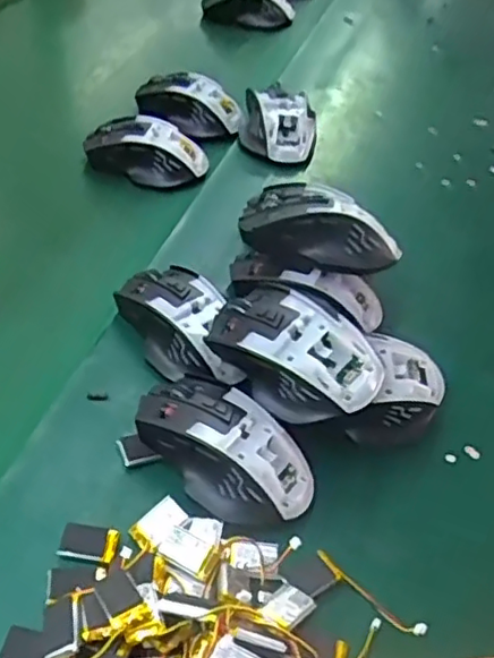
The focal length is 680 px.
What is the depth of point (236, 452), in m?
0.390
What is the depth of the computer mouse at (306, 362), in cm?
41.8
